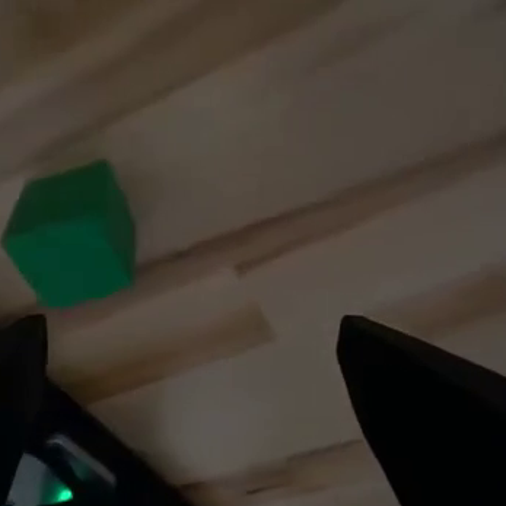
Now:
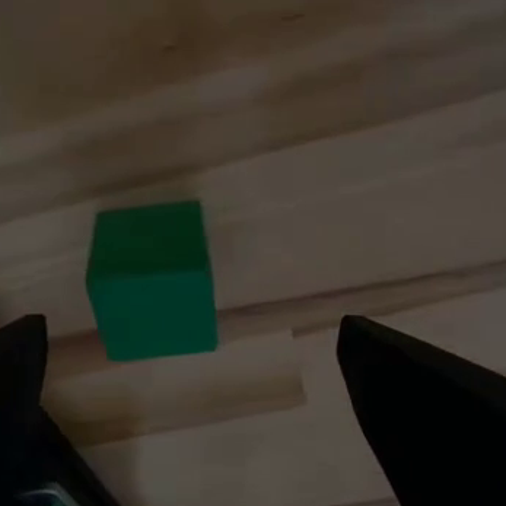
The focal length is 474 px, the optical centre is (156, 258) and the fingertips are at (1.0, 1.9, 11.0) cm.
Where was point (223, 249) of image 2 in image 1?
[143, 200]
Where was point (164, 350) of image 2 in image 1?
[91, 291]
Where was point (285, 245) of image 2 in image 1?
[199, 186]
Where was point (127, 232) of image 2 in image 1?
[46, 194]
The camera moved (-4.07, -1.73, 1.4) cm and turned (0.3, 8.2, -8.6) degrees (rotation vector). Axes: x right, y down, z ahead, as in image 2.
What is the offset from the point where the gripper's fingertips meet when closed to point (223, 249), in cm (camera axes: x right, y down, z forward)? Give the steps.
In image 1: (143, 200)
Lens distortion: small
With the camera's turn undone = (143, 200) rotated by (-0.3, -8.2, 8.6) degrees = (83, 195)
Shift in x = 83 - 223 = -140 px
Pixels from centre = 83 - 156 = -73 px
Depth = (focal length * move right - pixels from centre * move ahead) / shift = (474 * (-4.07) - (-73) * 1.4) / (-140) = (-1929.18 - (-102.2)) / (-140) = -1826.98 / (-140) = 13.0 cm
Right of the camera = (x - centre x) * depth / focal length = (223 - 156) * 13.0 / 474 = 1.8 cm
Down from the camera = (y - centre y) * depth / focal length = (249 - 258) * 13.0 / 474 = -0.2 cm
Offset = (right, down, depth) - fingertips = (1.8, -0.2, 13.0) - (1.0, 1.9, 11.0) = (0.8, -2.1, 2.0) cm
Between the fingers? no
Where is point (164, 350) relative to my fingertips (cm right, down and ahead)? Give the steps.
In image 1: (91, 291)
Lens distortion: small
With the camera's turn undone = (91, 291) rotated by (-0.3, -8.2, 8.6) degrees = (16, 279)
Shift in x = 16 - 164 = -148 px
Pixels from centre = 16 - 156 = -140 px
Depth = (focal length * move right - pixels from centre * move ahead) / shift = (474 * (-4.07) - (-140) * 1.4) / (-148) = (-1929.18 - (-196)) / (-148) = -1733.18 / (-148) = 11.7 cm
Right of the camera = (x - centre x) * depth / focal length = (164 - 156) * 11.7 / 474 = 0.2 cm
Down from the camera = (y - centre y) * depth / focal length = (350 - 258) * 11.7 / 474 = 2.3 cm
Offset = (right, down, depth) - fingertips = (0.2, 2.3, 11.7) - (1.0, 1.9, 11.0) = (-0.8, 0.4, 0.7) cm
Between the fingers? maybe
